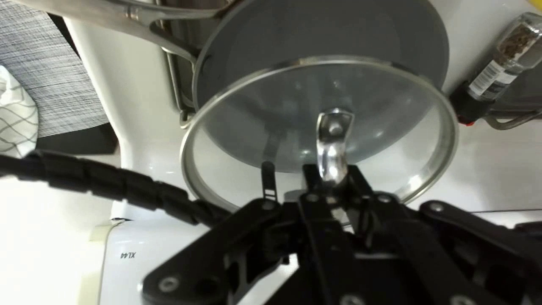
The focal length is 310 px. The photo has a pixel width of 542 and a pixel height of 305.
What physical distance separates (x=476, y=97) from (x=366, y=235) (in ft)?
0.933

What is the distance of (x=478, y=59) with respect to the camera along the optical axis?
32.8 centimetres

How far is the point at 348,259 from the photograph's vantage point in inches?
3.34

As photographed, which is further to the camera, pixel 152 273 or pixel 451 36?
pixel 451 36

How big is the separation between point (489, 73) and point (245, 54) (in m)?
0.253

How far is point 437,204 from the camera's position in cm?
12.0

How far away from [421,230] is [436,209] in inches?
0.92

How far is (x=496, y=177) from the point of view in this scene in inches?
19.81

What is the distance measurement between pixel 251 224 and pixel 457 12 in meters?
0.298

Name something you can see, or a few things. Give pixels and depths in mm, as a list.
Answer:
- pepper grinder [496,67]: 310 mm

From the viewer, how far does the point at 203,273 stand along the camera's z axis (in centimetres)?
8.6

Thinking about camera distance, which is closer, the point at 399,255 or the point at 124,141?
the point at 399,255

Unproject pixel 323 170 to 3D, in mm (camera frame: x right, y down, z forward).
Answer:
(24, 8, 148)

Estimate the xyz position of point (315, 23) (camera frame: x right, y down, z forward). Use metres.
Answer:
(0.031, -0.093, 0.222)

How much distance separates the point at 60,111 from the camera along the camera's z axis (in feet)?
1.821

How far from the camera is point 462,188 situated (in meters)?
0.516

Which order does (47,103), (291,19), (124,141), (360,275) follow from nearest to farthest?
1. (360,275)
2. (291,19)
3. (124,141)
4. (47,103)

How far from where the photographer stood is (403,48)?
239 mm
